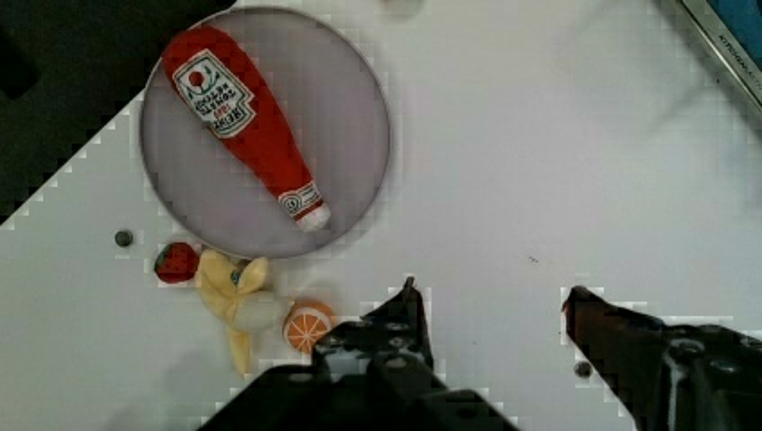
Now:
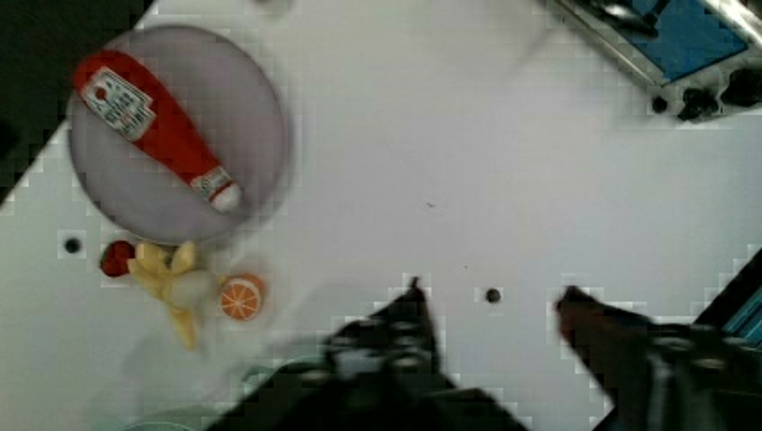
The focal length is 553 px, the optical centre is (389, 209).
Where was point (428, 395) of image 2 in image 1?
on the gripper
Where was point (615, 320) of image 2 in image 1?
on the gripper
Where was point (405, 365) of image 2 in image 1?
on the gripper
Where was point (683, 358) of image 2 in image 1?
on the gripper
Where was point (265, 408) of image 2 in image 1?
on the gripper
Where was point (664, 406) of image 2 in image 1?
on the gripper
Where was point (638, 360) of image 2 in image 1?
on the gripper
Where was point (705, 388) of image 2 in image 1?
on the gripper
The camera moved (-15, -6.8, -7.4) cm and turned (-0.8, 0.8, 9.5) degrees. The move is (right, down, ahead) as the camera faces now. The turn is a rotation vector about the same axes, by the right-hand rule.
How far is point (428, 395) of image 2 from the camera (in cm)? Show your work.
Match in image 1: it moves with the camera, so can't triangulate
Estimated depth ≈ 9.2 cm
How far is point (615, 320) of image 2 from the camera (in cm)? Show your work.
Match in image 1: it moves with the camera, so can't triangulate
Estimated depth ≈ 14.6 cm
